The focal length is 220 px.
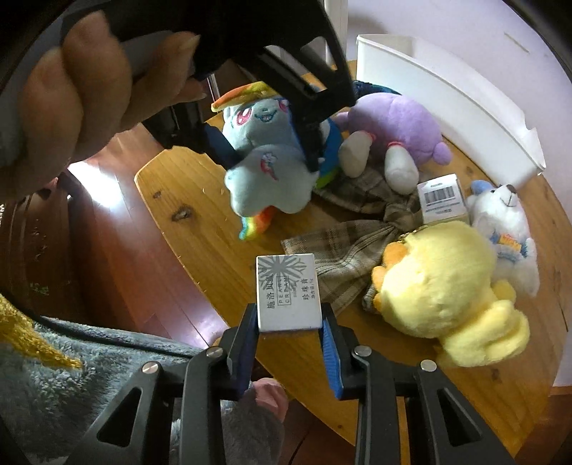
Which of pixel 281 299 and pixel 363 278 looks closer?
pixel 281 299

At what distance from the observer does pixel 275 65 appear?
0.294 ft

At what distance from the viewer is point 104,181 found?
1257 millimetres

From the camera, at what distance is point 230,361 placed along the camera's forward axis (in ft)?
0.23

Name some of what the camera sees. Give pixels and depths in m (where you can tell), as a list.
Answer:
- purple plush (397, 125)
- white bin (446, 85)
- plaid cloth (343, 246): 0.204 m
- white bear plush (501, 218)
- small white box (287, 297): 0.108 m
- yellow duck plush (454, 290)

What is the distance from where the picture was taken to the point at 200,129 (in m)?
0.15

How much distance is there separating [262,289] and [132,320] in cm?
118.7

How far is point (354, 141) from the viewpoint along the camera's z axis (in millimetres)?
210

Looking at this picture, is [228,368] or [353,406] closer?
[228,368]

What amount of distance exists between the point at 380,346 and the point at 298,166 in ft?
0.57

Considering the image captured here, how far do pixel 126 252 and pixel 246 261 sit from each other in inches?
47.50

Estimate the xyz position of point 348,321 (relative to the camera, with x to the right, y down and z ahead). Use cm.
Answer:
(5.8, 6.8, 18.8)

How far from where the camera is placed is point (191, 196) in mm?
239

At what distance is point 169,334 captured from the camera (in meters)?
0.89

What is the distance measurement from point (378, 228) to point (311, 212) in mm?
71

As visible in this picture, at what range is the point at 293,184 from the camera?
0.545 feet

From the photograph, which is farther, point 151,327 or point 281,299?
point 151,327

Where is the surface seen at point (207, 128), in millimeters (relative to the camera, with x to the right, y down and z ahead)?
(-66, -101, 159)
